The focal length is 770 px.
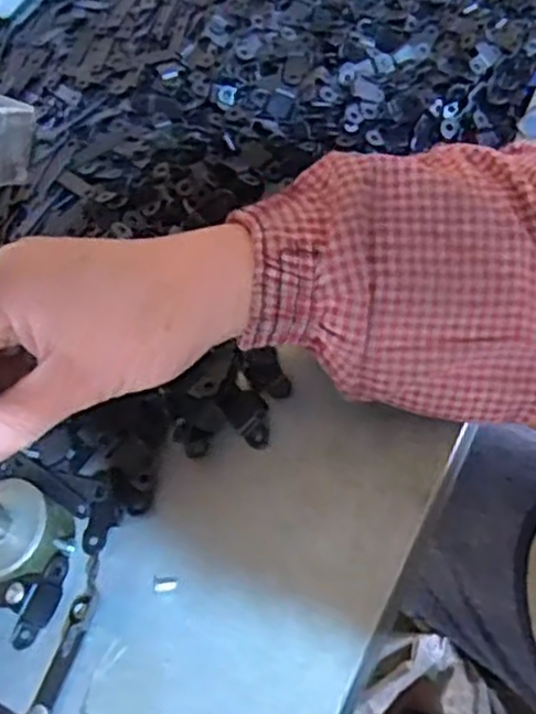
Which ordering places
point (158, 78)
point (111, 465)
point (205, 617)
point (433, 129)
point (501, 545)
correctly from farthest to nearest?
point (501, 545) → point (158, 78) → point (433, 129) → point (111, 465) → point (205, 617)

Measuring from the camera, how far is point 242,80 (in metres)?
0.43

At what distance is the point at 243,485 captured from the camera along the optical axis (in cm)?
34.2

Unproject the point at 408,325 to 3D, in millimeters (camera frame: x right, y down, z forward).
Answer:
(54, -12, 295)

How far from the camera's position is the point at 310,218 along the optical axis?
0.29m

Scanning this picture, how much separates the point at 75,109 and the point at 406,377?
0.27m

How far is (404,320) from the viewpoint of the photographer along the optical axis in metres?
0.29

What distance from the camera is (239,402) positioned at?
355mm

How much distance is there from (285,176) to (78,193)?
11.3 centimetres

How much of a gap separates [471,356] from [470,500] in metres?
0.23

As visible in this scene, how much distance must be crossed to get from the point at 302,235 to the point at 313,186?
31 millimetres

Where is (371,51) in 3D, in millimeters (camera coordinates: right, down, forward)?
(60, -177, 424)

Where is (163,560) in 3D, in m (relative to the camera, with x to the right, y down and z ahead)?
(-0.041, 0.081, 0.331)

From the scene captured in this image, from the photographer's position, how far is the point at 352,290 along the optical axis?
0.28 metres

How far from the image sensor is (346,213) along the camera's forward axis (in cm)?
27.9

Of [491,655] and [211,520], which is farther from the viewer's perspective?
[491,655]

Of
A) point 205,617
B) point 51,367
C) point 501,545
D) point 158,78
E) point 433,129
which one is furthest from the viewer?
point 501,545

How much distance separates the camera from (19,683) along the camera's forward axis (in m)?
0.32

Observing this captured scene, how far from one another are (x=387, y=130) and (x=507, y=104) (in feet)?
0.23

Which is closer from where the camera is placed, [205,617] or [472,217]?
[472,217]

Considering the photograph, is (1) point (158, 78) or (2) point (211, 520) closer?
(2) point (211, 520)

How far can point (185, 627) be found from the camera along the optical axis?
12.51 inches

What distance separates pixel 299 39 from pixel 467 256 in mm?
227
